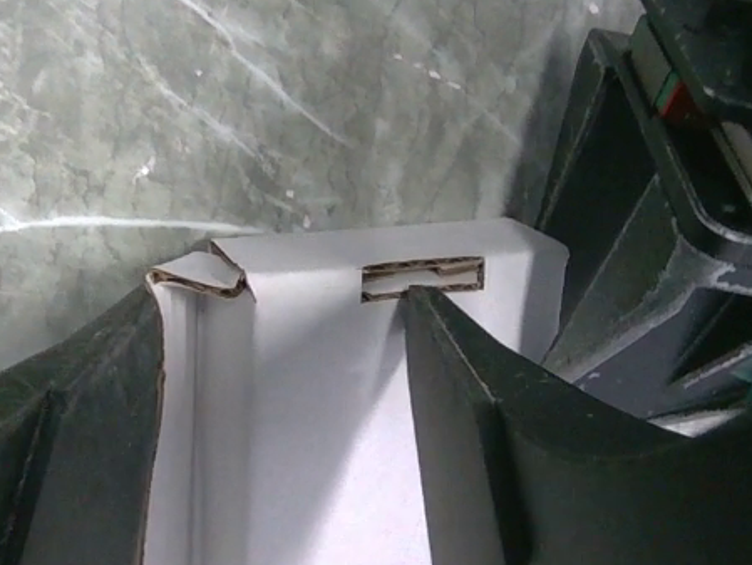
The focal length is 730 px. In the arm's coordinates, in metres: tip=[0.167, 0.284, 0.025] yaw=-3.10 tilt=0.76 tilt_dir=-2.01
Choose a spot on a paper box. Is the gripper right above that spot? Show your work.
Paper box: pixel (307, 466)
Where the gripper would land: (290, 300)
Offset right in the picture ~ 0.001 m
Offset up in the picture ~ -0.033 m
Picture right, in the arm's axes = (cos(yaw), sin(yaw)) = (cos(-3.10), sin(-3.10)) = (-0.999, -0.042)
Picture up, in the arm's axes = (-sin(yaw), cos(yaw)) = (0.042, -0.999)
Move = offset right * picture right + offset up * picture up = 0.001 * (-0.999, -0.042) + (-0.033) * (0.042, -0.999) = (-0.002, 0.033) m
Target = tip + move = (0.167, 0.284) + (-0.002, 0.033) = (0.165, 0.317) m
Length of the move = sqrt((-0.002)**2 + 0.033**2) = 0.033 m
Lined up (within 0.02 m)? 0.033 >= 0.02, so no
